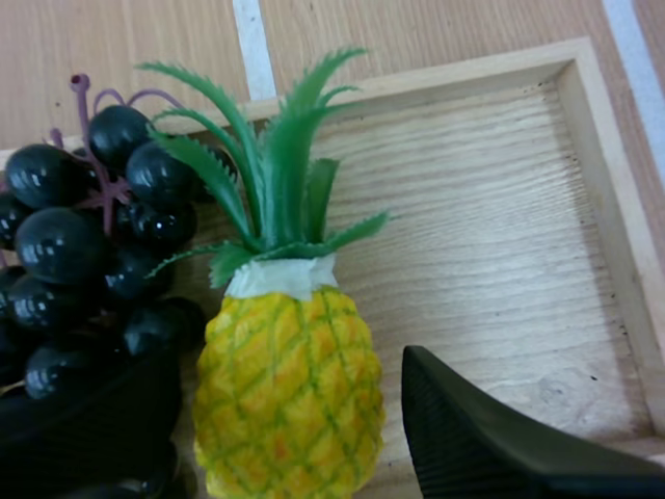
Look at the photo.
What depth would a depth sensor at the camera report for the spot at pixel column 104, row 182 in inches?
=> Approximately 5.2 in
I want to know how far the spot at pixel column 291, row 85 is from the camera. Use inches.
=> Approximately 7.1 in
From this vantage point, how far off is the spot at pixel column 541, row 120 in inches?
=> Approximately 6.5 in
